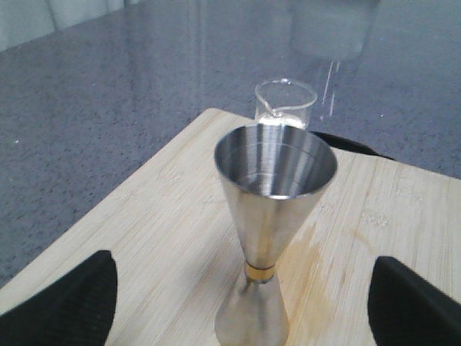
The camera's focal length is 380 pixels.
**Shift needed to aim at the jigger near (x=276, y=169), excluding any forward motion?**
0.014 meters to the right, then 0.013 meters up

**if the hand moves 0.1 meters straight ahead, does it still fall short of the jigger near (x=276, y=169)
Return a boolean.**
false

